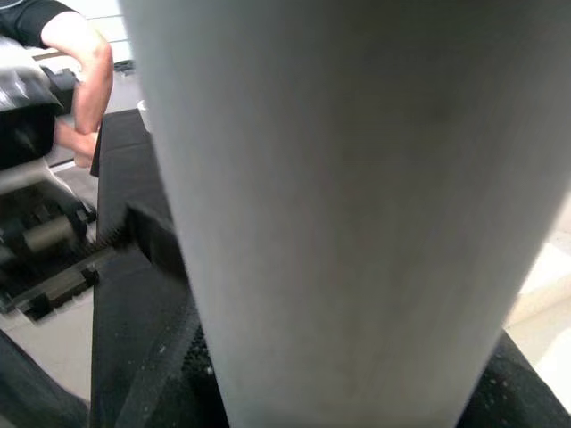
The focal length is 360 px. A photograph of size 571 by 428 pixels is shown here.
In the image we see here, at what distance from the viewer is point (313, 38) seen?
3.6cm

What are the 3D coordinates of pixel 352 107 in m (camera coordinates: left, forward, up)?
(-0.007, 0.038, 0.011)

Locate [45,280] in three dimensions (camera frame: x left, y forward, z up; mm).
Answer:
(100, 150, -29)

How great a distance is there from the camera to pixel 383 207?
0.043 m

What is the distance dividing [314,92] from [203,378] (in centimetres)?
5.1

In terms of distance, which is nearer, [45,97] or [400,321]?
[400,321]

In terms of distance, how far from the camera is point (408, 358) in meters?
0.055

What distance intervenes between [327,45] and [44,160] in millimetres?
159

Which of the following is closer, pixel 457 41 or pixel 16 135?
pixel 457 41

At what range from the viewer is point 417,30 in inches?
1.37

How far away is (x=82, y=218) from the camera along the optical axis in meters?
0.148

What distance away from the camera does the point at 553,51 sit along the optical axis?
36 mm

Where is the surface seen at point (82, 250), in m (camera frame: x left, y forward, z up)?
(0.086, 0.152, -0.017)

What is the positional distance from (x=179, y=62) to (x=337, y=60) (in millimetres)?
18

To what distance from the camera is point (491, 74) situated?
0.036 metres

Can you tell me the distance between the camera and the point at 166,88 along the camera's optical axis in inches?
1.70

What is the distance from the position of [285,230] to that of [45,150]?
152 millimetres

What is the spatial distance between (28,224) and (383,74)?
0.145 metres

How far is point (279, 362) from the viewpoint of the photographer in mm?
57

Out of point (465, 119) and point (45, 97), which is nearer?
point (465, 119)

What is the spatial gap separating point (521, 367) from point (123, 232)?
0.560ft
